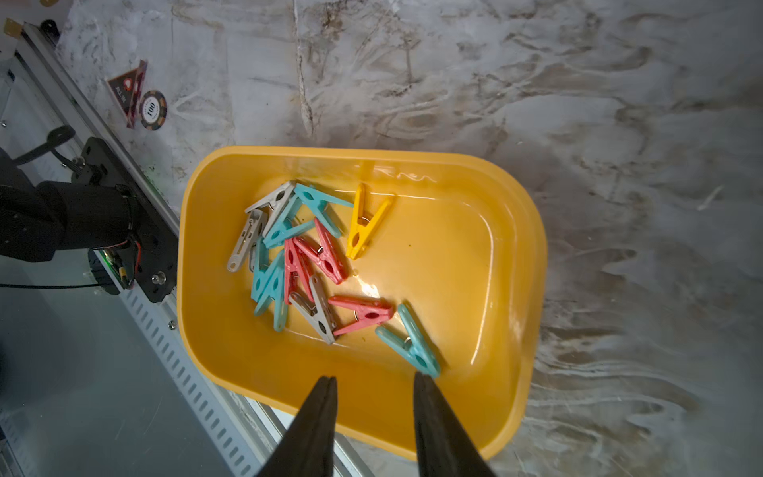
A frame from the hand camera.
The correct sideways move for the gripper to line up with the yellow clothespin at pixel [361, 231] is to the left.
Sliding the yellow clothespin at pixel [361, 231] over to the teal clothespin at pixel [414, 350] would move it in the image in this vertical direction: down.
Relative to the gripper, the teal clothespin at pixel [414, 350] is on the right.
